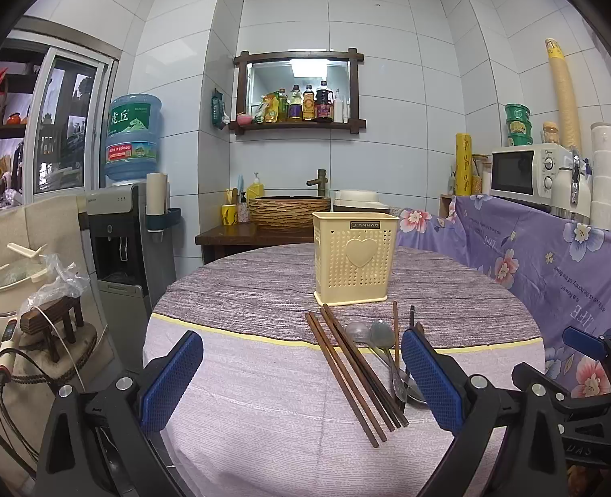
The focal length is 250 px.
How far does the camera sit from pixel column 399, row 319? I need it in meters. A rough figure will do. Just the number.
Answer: 0.37
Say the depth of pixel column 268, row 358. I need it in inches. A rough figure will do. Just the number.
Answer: 11
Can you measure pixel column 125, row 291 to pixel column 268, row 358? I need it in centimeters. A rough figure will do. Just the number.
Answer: 92
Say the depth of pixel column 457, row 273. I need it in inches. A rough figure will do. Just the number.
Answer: 22
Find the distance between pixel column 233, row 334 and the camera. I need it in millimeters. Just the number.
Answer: 331
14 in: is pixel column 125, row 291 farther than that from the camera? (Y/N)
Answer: Y
